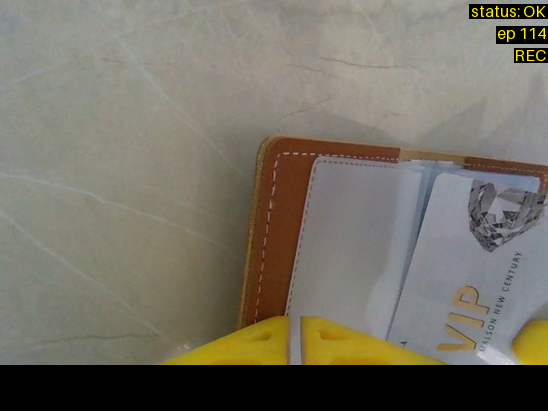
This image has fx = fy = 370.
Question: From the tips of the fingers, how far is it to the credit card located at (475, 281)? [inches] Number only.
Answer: 2.6

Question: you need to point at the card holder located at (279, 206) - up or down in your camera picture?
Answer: up

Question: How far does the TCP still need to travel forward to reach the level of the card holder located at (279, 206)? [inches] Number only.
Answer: 0.2

